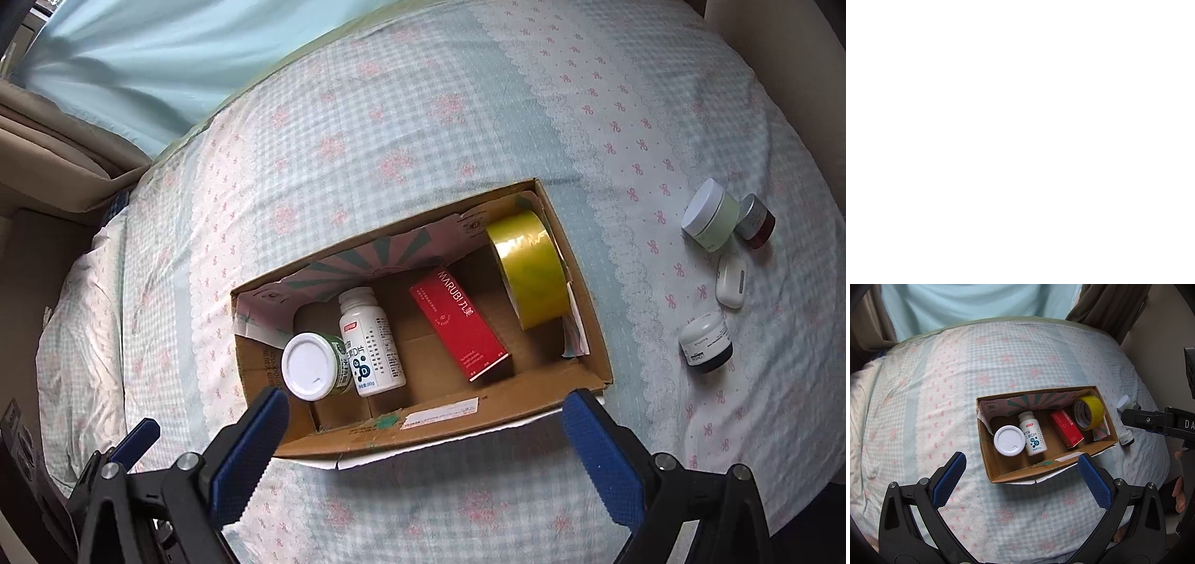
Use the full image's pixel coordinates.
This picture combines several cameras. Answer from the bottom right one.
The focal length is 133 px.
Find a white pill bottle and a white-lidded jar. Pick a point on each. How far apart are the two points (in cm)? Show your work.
White pill bottle: at (1032, 433), depth ≈ 30.6 cm
White-lidded jar: at (1009, 440), depth ≈ 28.6 cm
Offset in the image plane ≈ 5.3 cm
Depth offset = 30.6 − 28.6 = 2.0 cm
Total distance = √(offset in the image plane² + depth offset²) = √(5.3² + 2.0²) = 5.7 cm
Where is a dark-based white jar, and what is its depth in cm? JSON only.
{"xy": [1126, 439], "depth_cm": 34.5}
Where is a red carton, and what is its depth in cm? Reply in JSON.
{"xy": [1066, 428], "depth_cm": 33.0}
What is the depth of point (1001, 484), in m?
0.294
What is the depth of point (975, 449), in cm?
31.9
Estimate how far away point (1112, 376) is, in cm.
48.7
